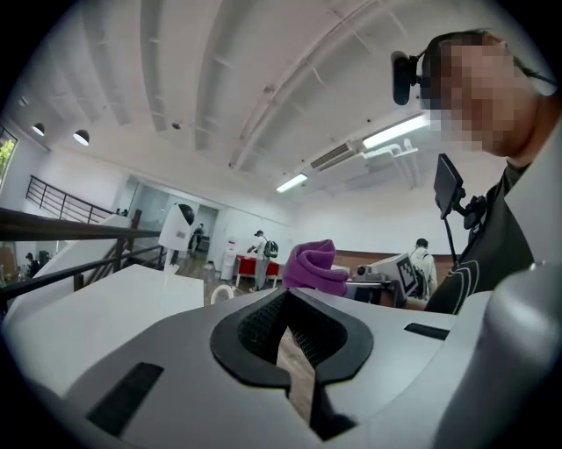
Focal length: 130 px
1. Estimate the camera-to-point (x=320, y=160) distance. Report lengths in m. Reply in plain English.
Roughly 2.40 meters from the viewpoint.
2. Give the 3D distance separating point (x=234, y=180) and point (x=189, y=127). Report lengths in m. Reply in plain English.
Looks like 2.18 meters.
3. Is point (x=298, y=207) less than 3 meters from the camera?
No.
